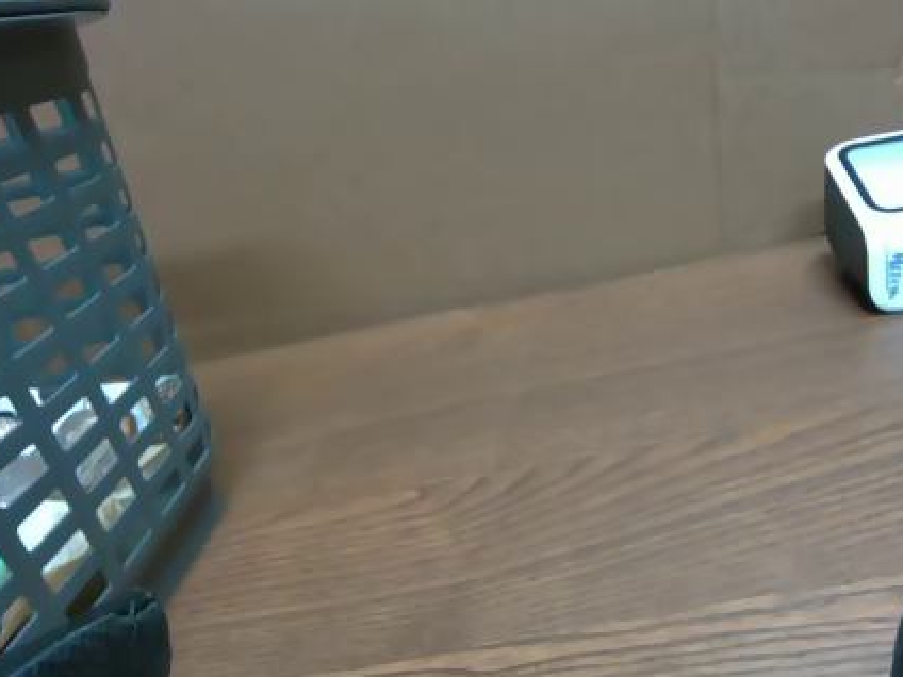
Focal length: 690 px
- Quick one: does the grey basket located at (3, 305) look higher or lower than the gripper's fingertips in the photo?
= higher
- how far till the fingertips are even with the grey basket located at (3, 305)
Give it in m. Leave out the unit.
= 0.181
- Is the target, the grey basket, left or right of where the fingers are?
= left
